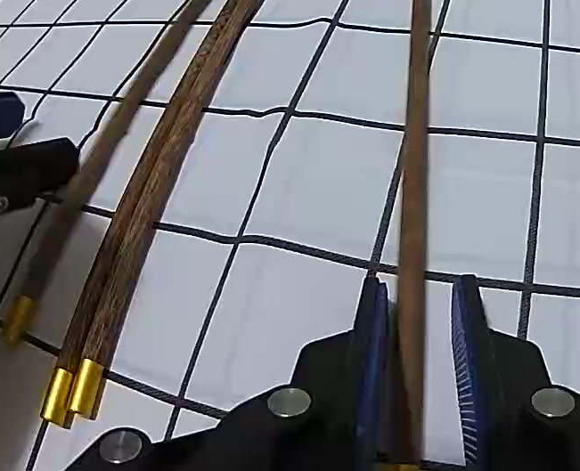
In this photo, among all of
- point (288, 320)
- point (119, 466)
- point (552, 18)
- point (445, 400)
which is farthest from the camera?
point (552, 18)

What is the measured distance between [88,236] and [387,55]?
0.12 metres

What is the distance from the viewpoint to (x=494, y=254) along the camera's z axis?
0.14m

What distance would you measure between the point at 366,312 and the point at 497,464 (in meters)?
0.05

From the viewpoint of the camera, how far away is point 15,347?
0.516ft

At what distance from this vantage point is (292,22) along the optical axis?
0.674 feet

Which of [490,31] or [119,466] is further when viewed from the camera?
[490,31]

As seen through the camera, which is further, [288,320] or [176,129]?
[176,129]

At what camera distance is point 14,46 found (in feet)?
0.84

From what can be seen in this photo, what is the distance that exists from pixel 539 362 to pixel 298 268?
2.96 inches

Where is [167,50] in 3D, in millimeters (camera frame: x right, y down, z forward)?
(-54, -74, 216)

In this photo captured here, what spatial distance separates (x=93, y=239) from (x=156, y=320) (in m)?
0.04

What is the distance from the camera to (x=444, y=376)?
0.405 ft

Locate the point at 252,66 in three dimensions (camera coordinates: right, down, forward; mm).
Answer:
(-15, -62, 197)

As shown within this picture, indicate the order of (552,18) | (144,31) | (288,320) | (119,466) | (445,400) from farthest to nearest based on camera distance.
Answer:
(144,31) > (552,18) > (288,320) > (445,400) > (119,466)

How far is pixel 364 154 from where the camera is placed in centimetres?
16.2

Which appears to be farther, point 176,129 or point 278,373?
point 176,129

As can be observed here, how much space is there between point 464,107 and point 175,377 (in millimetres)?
118

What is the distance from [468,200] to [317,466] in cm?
9.6

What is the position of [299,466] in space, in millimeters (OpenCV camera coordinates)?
(0, 32, 72)

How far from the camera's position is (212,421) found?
131mm

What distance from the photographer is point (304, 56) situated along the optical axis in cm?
19.2

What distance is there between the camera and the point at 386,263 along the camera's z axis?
0.14m
